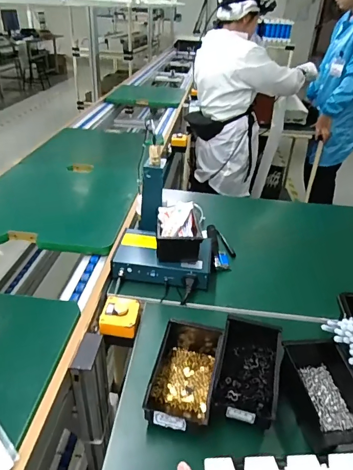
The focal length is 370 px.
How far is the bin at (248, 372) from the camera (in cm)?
64.5
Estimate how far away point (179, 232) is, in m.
0.859
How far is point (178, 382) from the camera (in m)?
0.607
